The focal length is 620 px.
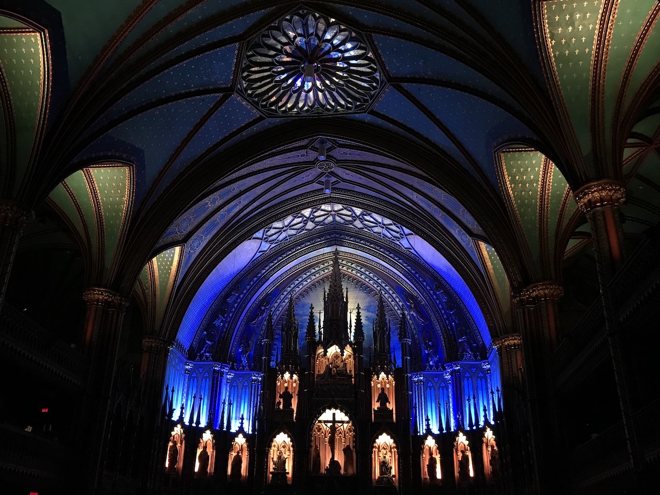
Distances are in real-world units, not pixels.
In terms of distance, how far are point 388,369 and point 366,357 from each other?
7.38ft

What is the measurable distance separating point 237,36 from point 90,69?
386cm

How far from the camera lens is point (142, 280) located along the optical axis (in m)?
23.1

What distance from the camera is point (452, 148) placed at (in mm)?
18739

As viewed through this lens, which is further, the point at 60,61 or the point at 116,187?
the point at 116,187

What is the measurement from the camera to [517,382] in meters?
20.5

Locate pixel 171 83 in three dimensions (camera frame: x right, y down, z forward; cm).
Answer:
(-421, -436, 1642)

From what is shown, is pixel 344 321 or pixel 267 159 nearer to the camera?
pixel 267 159

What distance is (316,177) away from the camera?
23.7 m

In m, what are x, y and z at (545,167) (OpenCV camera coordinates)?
(5.88, -2.18, 17.20)

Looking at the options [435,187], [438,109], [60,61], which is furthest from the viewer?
[435,187]

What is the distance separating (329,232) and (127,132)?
12.5 metres

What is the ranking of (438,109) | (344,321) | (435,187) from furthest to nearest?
(344,321) > (435,187) > (438,109)

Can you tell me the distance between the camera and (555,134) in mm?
13720

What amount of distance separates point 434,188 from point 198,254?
361 inches

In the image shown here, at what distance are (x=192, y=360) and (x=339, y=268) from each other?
7746 mm

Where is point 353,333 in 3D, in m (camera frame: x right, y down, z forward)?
(1.06, 3.82, 27.71)

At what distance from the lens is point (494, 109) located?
1620 centimetres

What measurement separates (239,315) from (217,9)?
601 inches

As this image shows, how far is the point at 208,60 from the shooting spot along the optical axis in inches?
647

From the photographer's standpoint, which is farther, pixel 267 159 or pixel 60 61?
pixel 267 159

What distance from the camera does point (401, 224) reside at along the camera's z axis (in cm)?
2420

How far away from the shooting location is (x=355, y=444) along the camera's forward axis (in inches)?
961
